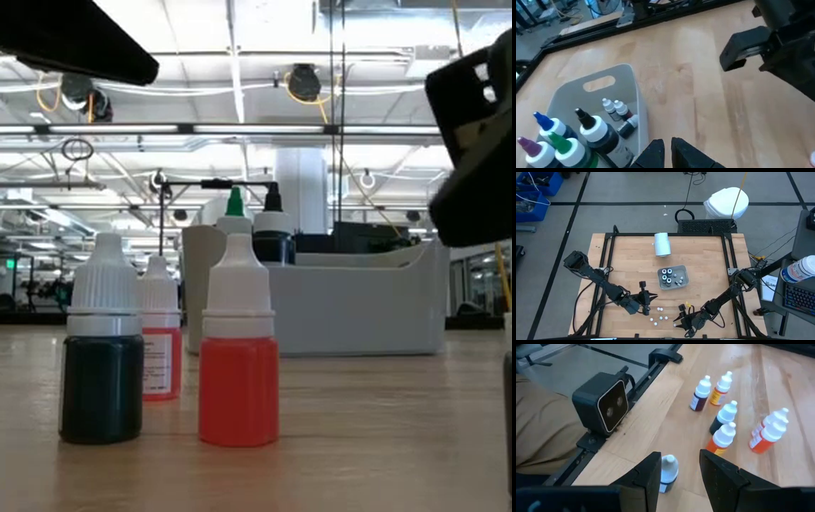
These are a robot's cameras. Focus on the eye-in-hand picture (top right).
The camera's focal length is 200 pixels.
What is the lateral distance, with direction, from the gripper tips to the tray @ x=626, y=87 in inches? Left 1.7 in.
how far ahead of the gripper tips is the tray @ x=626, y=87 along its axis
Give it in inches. Roughly 9.2 in.
